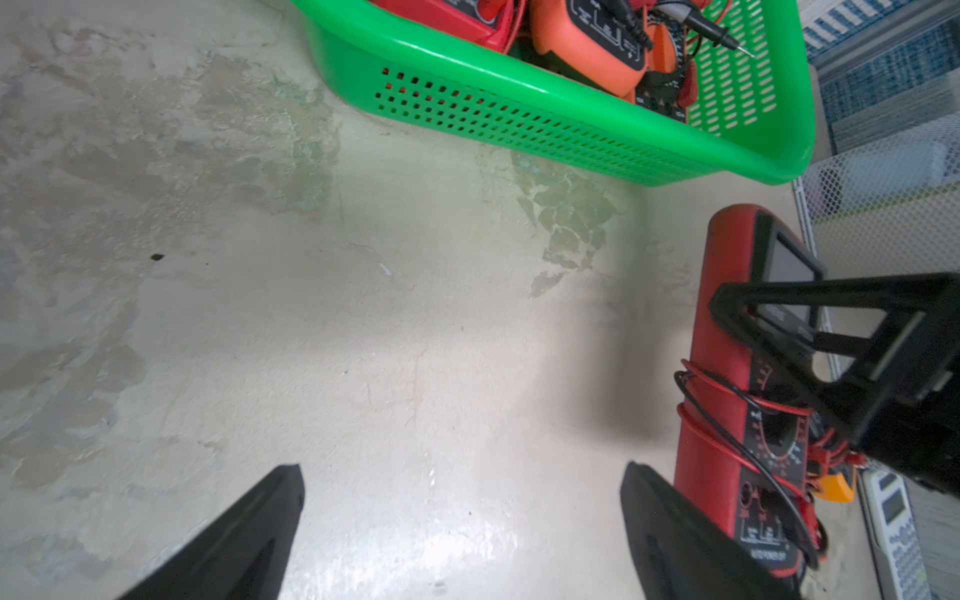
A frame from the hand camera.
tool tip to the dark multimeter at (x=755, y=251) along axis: 12.1 cm.
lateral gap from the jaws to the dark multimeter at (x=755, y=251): Right 16.9 cm.
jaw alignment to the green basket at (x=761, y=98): Right 23.3 cm, up 9.6 cm.
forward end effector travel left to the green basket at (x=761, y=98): 23.4 cm.
